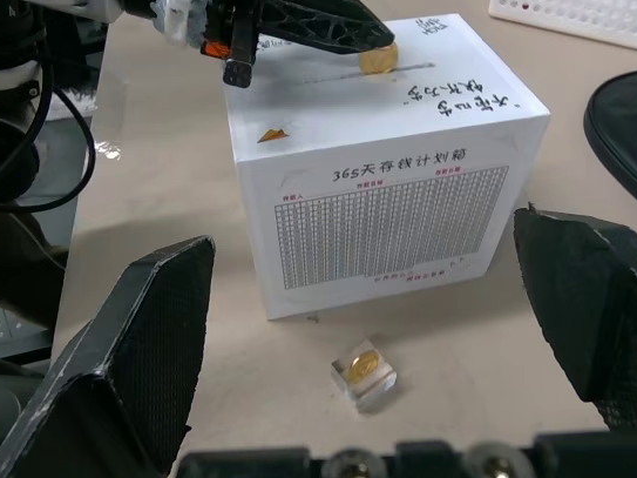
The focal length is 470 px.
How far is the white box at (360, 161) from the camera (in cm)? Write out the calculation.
Physical span ≈ 16.2 cm
Edges: (241, 184), (546, 126)
Span in pixels = √((546 - 241)² + (184 - 126)²) = 310 px
Distance = focal length × physical span / span in pixels = 470 × 16.2 / 310 = 24.6 cm
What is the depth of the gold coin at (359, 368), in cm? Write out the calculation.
Physical span ≈ 2.3 cm
Edges: (349, 379), (376, 352)
Span in pixels = √((376 - 349)² + (379 - 352)²) = 38 px
Distance = focal length × physical span / span in pixels = 470 × 2.3 / 38 = 28.4 cm
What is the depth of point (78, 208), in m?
0.40
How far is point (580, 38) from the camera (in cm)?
55.4
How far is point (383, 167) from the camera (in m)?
0.24
